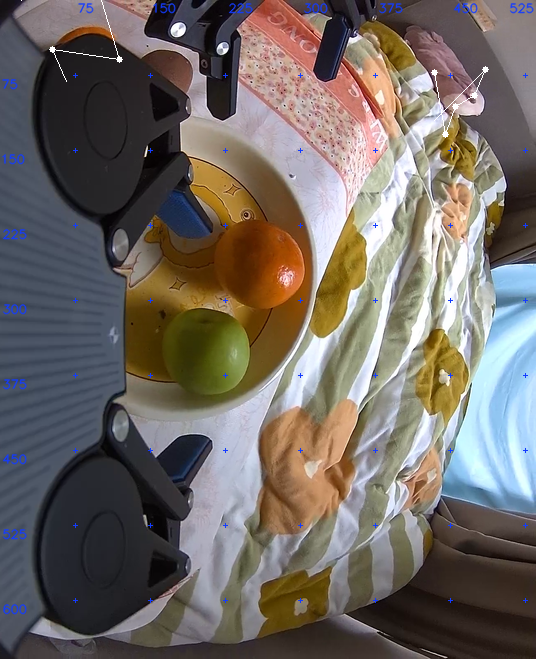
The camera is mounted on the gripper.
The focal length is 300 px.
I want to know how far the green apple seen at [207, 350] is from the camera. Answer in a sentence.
The depth at the green apple seen at [207, 350] is 16.4 cm.
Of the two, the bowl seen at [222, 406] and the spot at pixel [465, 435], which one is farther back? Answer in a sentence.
Between the bowl seen at [222, 406] and the spot at pixel [465, 435], the one lying at greater depth is the spot at pixel [465, 435].
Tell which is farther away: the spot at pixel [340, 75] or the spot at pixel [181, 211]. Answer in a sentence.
Looking at the spot at pixel [340, 75] and the spot at pixel [181, 211], the one further back is the spot at pixel [340, 75].
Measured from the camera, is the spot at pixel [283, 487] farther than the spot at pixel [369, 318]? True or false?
False
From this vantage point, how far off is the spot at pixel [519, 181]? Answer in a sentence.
The range from the camera to the spot at pixel [519, 181] is 103.5 cm.
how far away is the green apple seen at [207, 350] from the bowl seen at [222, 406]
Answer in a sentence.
The distance of the bowl seen at [222, 406] from the green apple seen at [207, 350] is about 4.3 cm.
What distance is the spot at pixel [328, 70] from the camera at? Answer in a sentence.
From the viewpoint of this photo, the spot at pixel [328, 70] is 15.9 cm away.
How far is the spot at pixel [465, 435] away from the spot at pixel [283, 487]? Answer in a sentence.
The 3D distance between the spot at pixel [465, 435] and the spot at pixel [283, 487] comes to 100.9 cm.
